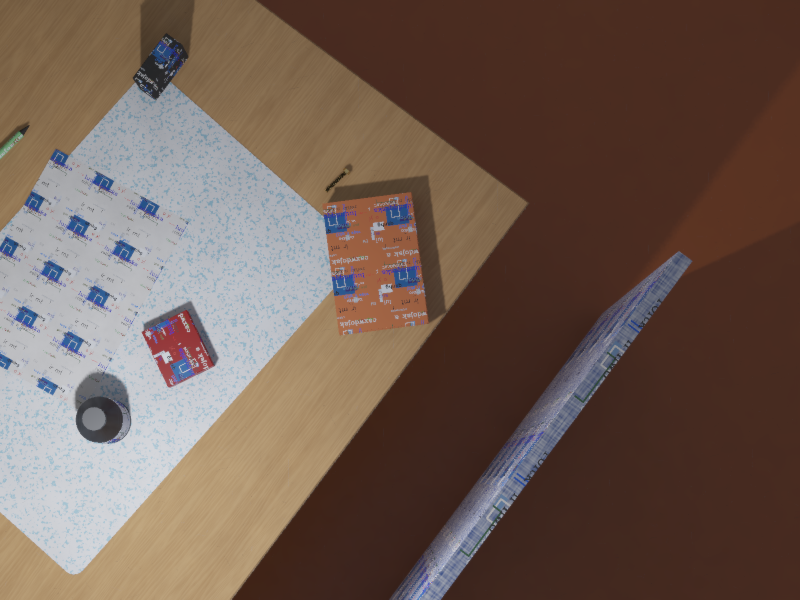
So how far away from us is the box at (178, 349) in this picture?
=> The camera is 297 cm from the box at (178, 349).
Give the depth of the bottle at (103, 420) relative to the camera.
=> Estimated at 285 cm.
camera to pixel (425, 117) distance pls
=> Depth: 368 cm.
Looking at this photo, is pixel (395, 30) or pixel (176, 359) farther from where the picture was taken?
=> Pixel (395, 30), I'd say.
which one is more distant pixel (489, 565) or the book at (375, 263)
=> Pixel (489, 565), by depth.
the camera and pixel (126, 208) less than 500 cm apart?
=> Yes.
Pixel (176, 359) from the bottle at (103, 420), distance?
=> Around 17 cm.
